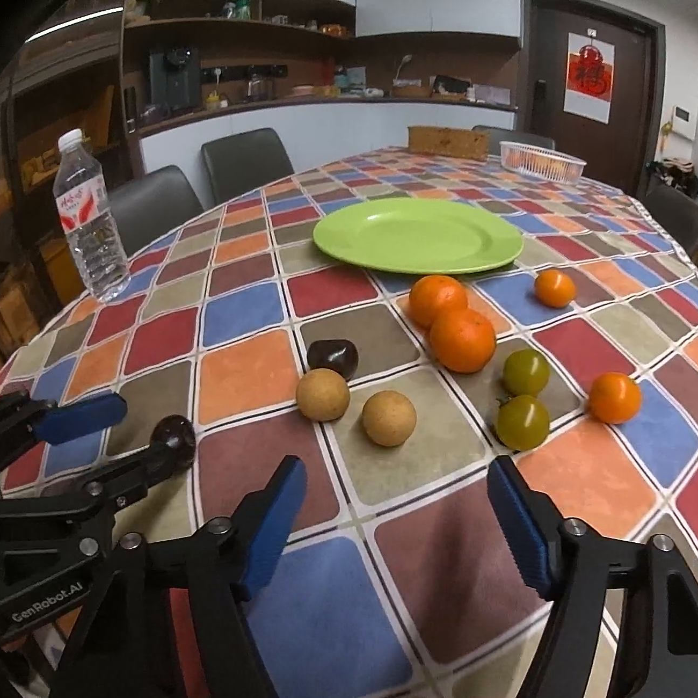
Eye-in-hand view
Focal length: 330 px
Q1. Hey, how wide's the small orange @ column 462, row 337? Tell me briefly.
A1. 0.038 meters, roughly.

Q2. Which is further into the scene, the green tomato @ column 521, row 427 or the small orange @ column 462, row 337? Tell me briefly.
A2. The small orange.

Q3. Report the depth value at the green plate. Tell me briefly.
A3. Somewhere near 0.340 meters.

